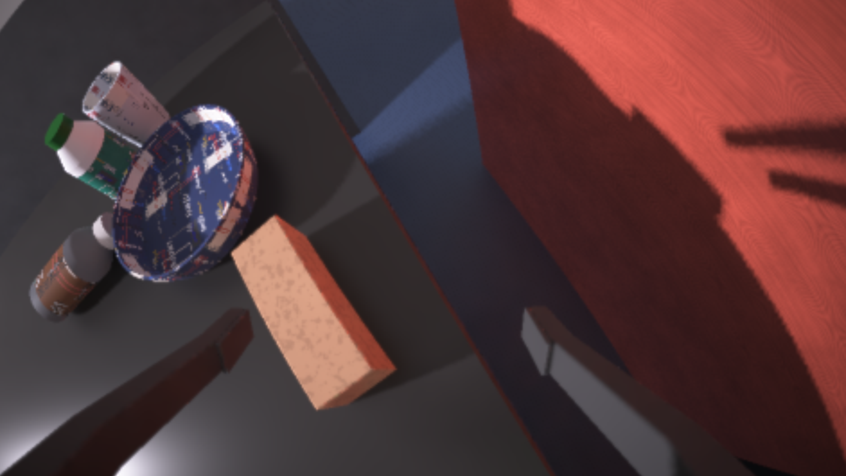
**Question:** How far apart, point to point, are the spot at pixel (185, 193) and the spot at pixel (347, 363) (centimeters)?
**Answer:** About 21.1 cm

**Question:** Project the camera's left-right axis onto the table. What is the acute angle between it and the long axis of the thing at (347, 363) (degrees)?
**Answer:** About 52 degrees

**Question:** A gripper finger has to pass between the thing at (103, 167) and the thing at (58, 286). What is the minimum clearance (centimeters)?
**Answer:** About 2.5 cm

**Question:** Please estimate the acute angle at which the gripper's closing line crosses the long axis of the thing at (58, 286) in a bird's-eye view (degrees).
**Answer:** About 33 degrees

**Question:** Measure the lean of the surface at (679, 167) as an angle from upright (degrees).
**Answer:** About 0 degrees

